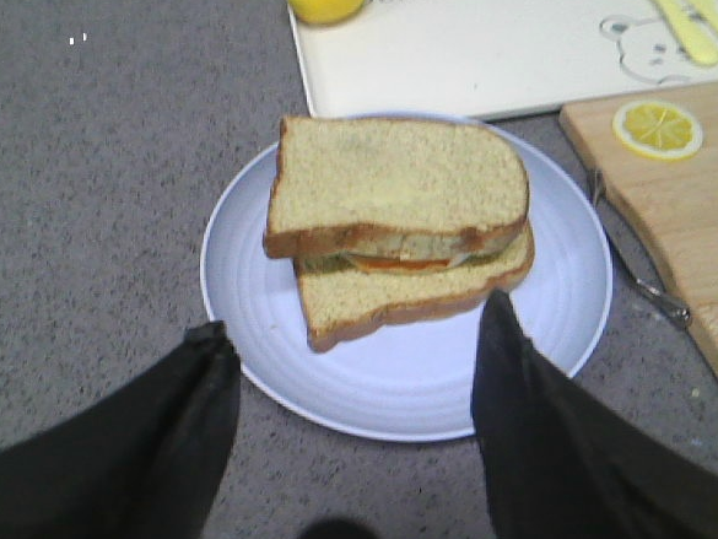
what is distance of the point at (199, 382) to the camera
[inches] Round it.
Around 4 inches.
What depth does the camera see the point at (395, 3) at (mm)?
About 522 millimetres from the camera.
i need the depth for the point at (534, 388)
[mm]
Somewhere near 94 millimetres.
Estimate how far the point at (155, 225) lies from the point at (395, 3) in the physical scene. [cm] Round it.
30 centimetres
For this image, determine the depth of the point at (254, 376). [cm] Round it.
29 centimetres or so.
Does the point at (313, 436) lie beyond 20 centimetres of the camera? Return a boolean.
True
